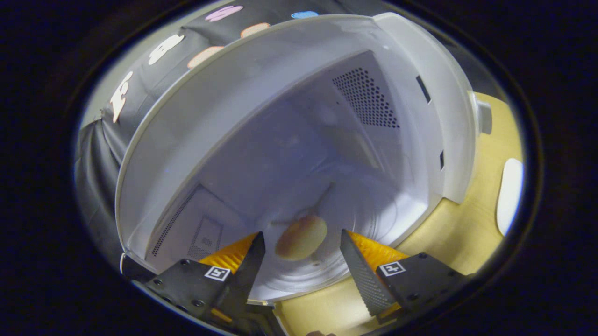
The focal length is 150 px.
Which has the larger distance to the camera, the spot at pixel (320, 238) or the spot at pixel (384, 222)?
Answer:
The spot at pixel (320, 238)
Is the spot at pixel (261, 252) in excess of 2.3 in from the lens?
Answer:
Yes
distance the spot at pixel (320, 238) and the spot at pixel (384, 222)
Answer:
3.4 in
